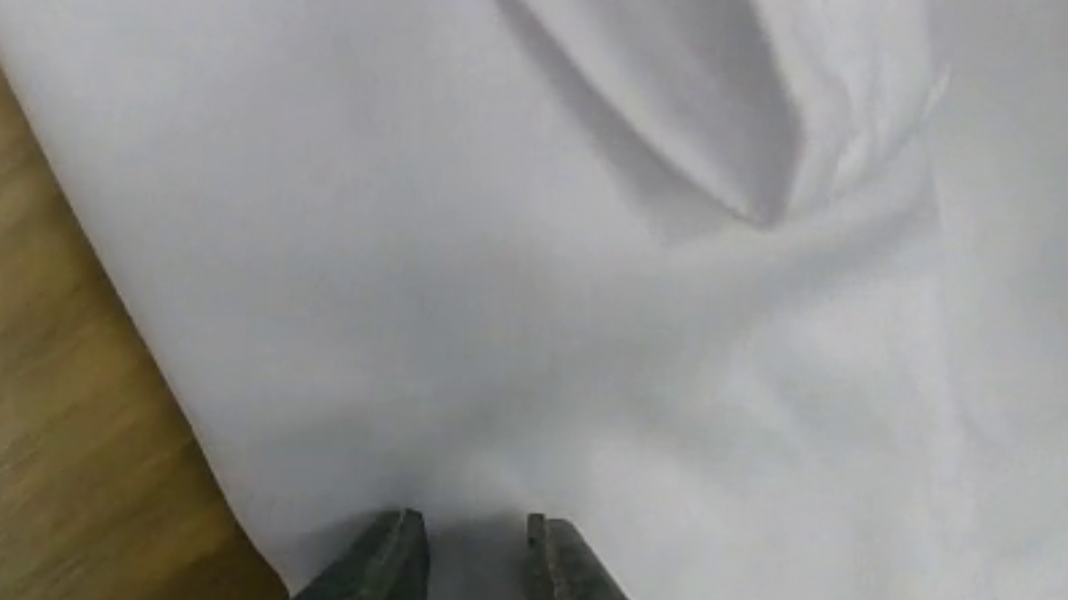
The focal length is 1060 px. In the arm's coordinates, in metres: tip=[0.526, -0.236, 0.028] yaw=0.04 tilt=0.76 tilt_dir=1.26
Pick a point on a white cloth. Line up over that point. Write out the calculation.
White cloth: pixel (766, 166)
Spot straight below the gripper: (464, 525)
Error right in the image ≈ 0.042 m
Error up in the image ≈ 0.050 m
Image right, in the arm's axes = (cos(yaw), sin(yaw)) = (cos(0.04), sin(0.04)) = (0.999, 0.040)
Image up, in the arm's axes = (-sin(yaw), cos(yaw)) = (-0.040, 0.999)
Move = error right * image right + error up * image up = 0.042 * (0.999, 0.040) + 0.050 * (-0.040, 0.999) = (0.040, 0.052) m
Target = tip + move = (0.526, -0.236) + (0.040, 0.052) = (0.566, -0.184) m
Length of the move = sqrt(0.040^2 + 0.052^2) = 0.066 m
Lined up before moving (within 0.02 m)? 0.066 >= 0.02, so no
